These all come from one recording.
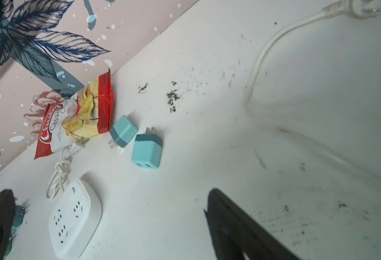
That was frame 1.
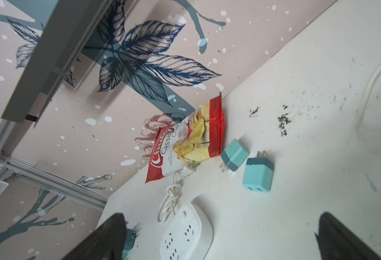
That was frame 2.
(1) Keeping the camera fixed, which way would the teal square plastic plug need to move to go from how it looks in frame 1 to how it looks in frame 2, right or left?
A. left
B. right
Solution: B.
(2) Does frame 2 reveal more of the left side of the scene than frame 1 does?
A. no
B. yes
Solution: B.
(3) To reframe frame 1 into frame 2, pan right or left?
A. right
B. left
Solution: B.
